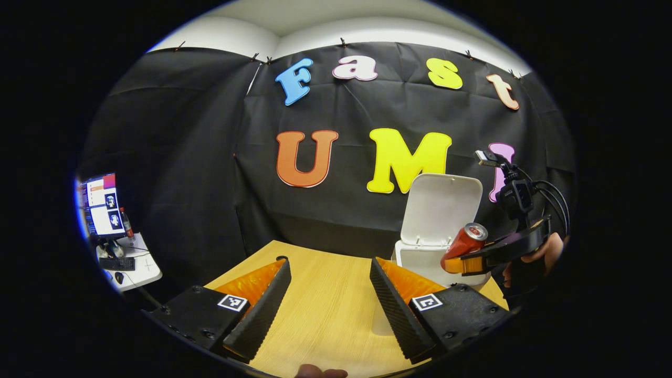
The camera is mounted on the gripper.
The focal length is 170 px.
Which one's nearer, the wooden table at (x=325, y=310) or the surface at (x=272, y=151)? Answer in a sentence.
Pretty sure it's the wooden table at (x=325, y=310).
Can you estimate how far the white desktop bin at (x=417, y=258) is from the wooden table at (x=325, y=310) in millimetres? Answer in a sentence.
My estimate is 313 mm.
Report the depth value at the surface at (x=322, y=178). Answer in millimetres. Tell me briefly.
708 mm from the camera.
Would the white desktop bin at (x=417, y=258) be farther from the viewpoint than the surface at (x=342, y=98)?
no
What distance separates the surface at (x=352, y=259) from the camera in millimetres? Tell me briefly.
664 mm, roughly.
